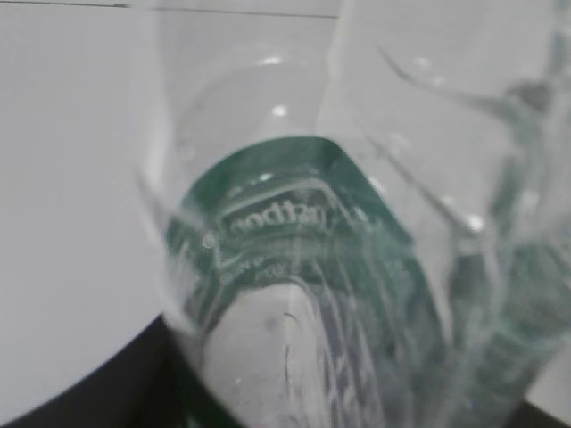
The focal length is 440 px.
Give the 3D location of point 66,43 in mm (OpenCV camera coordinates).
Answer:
(-159, -114, 317)

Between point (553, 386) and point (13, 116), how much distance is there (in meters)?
0.34

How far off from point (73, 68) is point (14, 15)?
0.07m

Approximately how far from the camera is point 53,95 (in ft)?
0.96

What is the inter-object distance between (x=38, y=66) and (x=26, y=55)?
0.01 meters

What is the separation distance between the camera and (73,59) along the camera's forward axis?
0.31m

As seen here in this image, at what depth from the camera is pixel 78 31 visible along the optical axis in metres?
0.33

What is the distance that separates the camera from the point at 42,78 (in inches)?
11.71

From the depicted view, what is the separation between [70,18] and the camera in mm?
332

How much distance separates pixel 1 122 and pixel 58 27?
9.4 centimetres

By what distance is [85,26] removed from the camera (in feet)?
1.08

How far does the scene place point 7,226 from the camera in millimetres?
241

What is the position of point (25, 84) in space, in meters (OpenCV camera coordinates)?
(-0.175, -0.078, 0.294)

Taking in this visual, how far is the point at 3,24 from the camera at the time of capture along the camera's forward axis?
1.058ft
